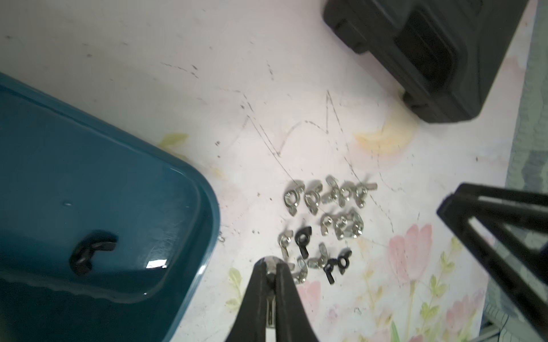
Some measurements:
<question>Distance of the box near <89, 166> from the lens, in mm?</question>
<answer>173 millimeters</answer>
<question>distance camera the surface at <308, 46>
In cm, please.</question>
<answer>22.9 centimeters</answer>
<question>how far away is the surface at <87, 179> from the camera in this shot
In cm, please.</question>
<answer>17.4 centimeters</answer>
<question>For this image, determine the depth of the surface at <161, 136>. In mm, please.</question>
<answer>191 millimeters</answer>
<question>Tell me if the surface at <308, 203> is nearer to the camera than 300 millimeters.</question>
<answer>Yes</answer>
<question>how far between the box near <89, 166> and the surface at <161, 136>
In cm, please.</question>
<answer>6.4 centimeters</answer>
